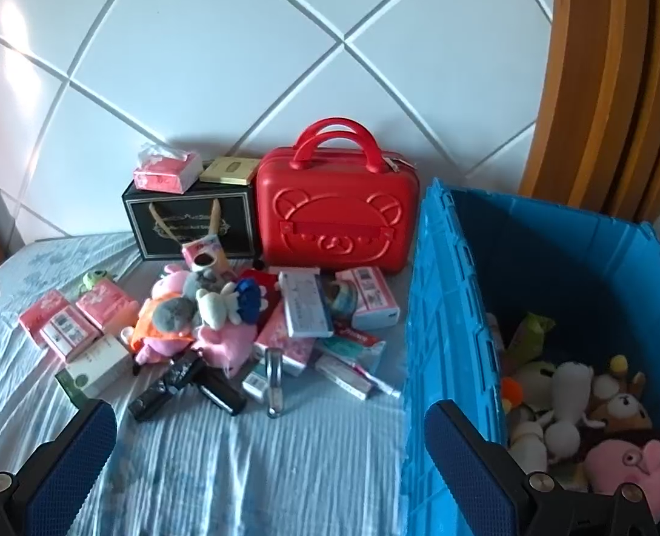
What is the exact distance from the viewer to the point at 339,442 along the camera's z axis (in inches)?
20.09

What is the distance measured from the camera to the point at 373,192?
2.089 feet

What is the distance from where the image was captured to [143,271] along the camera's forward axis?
767 mm

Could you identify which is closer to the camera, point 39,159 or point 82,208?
point 39,159

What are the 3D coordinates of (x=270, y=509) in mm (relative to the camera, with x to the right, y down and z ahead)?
(-70, 324, 425)

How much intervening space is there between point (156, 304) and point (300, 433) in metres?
0.326

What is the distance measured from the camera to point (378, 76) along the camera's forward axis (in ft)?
2.276

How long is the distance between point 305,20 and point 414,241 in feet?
1.686

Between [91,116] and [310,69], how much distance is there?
0.501 m

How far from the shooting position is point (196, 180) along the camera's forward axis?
0.702 meters

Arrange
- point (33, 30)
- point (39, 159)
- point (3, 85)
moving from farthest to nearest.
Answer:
point (39, 159) → point (3, 85) → point (33, 30)

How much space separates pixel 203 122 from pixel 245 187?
194 millimetres

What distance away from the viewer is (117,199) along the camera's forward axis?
2.706ft

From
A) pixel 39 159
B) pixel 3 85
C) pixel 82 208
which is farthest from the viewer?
pixel 82 208

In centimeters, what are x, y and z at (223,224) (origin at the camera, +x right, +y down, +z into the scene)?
(-21.5, -9.2, 74.1)

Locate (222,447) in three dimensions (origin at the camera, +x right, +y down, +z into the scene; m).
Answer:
(-0.153, 0.265, 0.488)

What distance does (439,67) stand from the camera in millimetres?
680

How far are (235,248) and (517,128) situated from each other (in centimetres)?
72.0

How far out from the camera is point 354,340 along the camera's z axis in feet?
2.067

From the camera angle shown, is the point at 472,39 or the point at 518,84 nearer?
the point at 472,39

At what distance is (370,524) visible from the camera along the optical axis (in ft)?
1.363

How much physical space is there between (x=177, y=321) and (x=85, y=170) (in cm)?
53.4

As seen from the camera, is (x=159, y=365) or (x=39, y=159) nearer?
(x=159, y=365)
